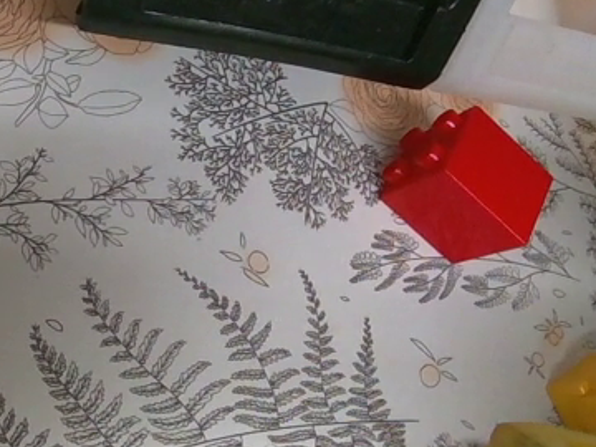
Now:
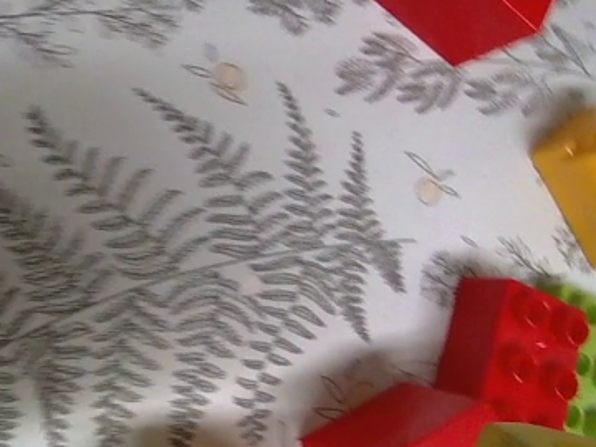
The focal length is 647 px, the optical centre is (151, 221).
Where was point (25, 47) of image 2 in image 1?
[85, 226]
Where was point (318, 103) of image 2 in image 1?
[334, 289]
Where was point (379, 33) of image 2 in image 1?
[387, 231]
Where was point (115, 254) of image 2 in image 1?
[149, 418]
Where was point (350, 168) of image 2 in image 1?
[360, 350]
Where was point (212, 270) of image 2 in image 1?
[235, 439]
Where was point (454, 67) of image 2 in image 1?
[452, 263]
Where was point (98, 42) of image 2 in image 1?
[147, 226]
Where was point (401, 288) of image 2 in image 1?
out of view
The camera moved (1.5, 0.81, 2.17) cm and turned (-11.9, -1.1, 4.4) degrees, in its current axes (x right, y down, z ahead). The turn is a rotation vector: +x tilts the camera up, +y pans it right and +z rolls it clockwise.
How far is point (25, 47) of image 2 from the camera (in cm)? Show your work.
In image 1: (85, 226)
Lens distortion: small
Without the rotation = (85, 226) rotated by (11.9, 1.1, -4.4) degrees = (92, 95)
Shift in x = 92 - 25 = 67 px
Pixels from centre = 92 - 151 = -59 px
Depth = (focal length * move right - pixels from centre * move ahead) / shift = (647 * 1.5 - (-59) * 2.17) / 67 = (970.5 - (-128.03)) / 67 = 1098.53 / 67 = 16.4 cm
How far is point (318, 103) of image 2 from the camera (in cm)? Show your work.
In image 1: (334, 289)
Lens distortion: small
Without the rotation = (334, 289) rotated by (11.9, 1.1, -4.4) degrees = (347, 139)
Shift in y = 139 - 103 = 36 px
Pixels from centre = 139 - 221 = -82 px
Depth = (focal length * move down - pixels from centre * move ahead) / shift = (647 * 0.81 - (-82) * 2.17) / 36 = (524.07 - (-177.94)) / 36 = 702.01 / 36 = 19.5 cm
